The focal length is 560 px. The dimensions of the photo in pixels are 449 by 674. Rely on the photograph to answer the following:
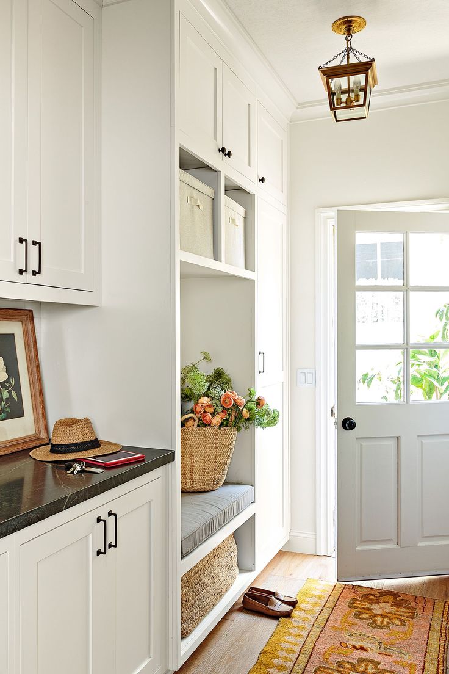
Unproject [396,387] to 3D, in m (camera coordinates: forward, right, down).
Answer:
(3.03, 0.94, 0.27)

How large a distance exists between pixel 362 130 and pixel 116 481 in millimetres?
2601

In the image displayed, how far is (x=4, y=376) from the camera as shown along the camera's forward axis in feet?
6.73

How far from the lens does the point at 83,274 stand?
6.68 ft

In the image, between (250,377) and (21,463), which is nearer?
(21,463)

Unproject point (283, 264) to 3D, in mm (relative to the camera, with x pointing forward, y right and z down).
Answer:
(3348, 353, -434)

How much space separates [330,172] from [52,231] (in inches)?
80.9

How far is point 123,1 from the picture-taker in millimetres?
2102

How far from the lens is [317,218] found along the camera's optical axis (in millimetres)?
3414

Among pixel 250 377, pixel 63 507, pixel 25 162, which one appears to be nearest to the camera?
pixel 63 507

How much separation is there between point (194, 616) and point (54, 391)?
1.06 metres

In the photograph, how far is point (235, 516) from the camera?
256cm

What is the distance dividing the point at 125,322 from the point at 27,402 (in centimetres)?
49

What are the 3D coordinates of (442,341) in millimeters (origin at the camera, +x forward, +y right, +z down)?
(3045, 1191, 25)

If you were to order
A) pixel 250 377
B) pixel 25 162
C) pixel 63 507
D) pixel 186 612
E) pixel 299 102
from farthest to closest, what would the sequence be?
1. pixel 299 102
2. pixel 250 377
3. pixel 186 612
4. pixel 25 162
5. pixel 63 507

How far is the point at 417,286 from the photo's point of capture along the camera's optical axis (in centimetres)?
302

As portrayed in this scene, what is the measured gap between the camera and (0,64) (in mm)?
1661

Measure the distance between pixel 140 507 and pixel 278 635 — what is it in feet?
3.52

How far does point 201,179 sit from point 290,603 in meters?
2.05

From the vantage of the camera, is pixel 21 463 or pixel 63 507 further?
pixel 21 463

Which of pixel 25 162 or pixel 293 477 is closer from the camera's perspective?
pixel 25 162

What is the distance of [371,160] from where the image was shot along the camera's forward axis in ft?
10.9

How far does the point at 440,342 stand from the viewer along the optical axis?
9.98 ft
